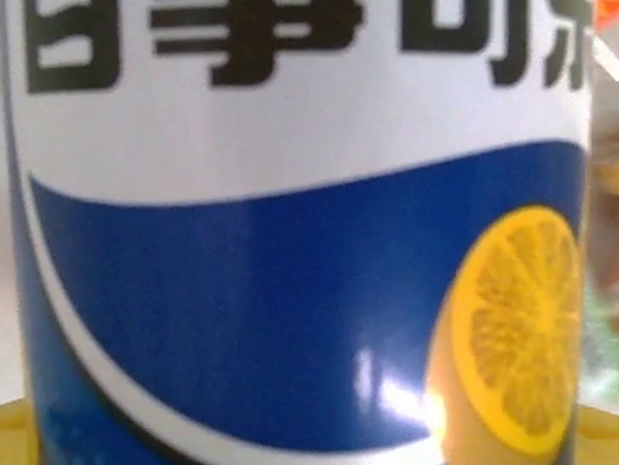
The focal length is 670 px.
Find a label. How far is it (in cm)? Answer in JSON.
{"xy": [301, 39], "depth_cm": 5.1}
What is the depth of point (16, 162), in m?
0.06
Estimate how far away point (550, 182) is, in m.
0.06
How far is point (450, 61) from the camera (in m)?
0.05
